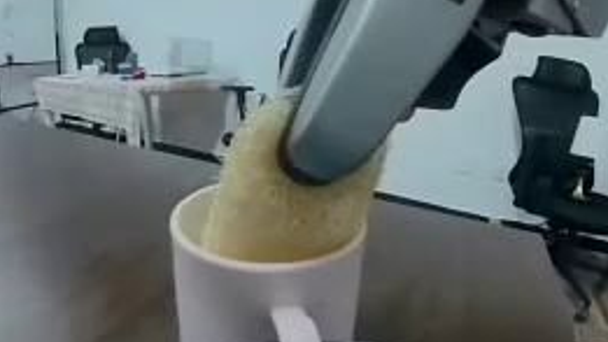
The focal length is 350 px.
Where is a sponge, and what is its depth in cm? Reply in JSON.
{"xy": [264, 219], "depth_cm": 11.5}
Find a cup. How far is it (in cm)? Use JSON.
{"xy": [229, 301], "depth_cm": 11.7}
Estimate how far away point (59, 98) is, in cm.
194.8
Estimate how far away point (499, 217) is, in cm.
210.6
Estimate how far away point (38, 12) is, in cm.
291.9
